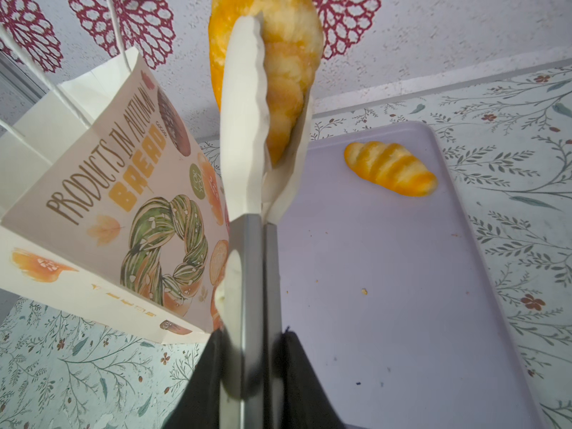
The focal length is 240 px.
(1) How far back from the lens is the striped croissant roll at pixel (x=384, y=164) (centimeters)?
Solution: roughly 32.7 centimeters
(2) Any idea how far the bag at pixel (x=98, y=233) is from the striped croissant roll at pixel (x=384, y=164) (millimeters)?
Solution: roughly 335 millimeters
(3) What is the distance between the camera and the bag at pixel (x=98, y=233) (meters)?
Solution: roughly 0.167 meters
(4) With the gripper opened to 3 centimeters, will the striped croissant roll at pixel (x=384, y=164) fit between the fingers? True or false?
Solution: false
